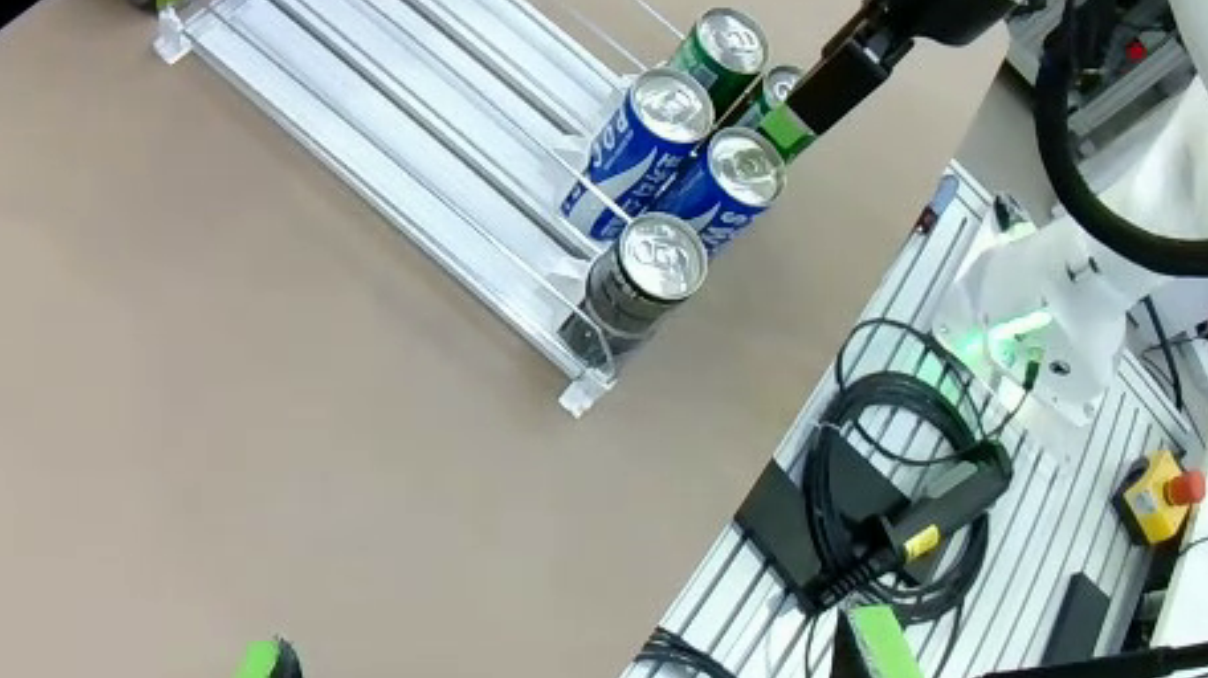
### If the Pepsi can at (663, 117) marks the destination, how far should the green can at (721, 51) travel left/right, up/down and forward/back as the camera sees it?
1.7 in left, then 2.0 in down, then 1.1 in back

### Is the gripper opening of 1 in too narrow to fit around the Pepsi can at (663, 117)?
Yes

